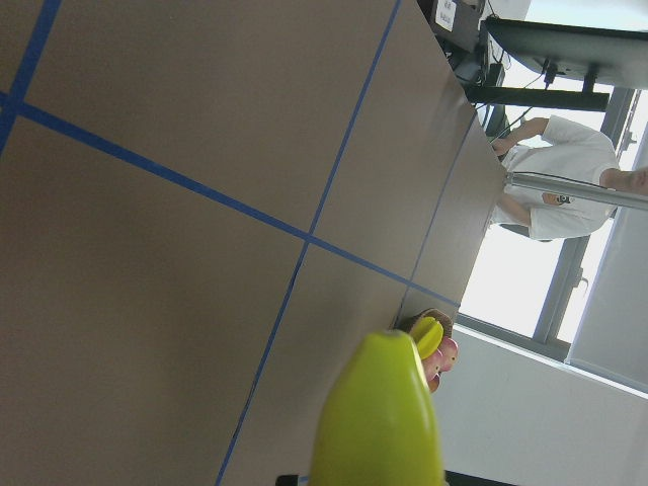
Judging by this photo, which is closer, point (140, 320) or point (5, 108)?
point (5, 108)

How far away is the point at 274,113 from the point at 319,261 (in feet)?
0.787

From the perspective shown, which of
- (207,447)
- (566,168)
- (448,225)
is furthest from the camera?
(566,168)

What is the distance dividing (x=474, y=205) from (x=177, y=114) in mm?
891

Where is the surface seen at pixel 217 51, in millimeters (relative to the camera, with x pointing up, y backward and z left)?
(187, -454, 103)

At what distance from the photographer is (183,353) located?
527 mm

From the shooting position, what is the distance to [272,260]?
607 mm

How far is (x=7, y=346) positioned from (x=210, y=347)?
22.3 cm

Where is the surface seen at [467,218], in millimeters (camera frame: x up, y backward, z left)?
(66, -1154, -351)

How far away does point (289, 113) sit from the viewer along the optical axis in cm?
55.7

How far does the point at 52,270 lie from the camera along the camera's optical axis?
0.384 metres

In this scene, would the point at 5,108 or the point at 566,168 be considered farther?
the point at 566,168

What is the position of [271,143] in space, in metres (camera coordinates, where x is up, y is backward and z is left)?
(0.119, -0.549, 0.061)

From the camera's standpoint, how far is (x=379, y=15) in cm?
64.7

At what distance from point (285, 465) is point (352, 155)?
1.681 feet

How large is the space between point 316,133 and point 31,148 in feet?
1.116

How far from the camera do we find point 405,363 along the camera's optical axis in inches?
8.89

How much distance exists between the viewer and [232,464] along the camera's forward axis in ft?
2.147

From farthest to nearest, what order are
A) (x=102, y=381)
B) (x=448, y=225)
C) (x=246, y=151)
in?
(x=448, y=225)
(x=246, y=151)
(x=102, y=381)

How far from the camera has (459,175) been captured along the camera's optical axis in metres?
1.038

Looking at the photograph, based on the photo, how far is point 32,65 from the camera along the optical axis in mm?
334

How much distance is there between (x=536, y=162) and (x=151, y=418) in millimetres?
2015

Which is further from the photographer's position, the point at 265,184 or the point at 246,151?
the point at 265,184
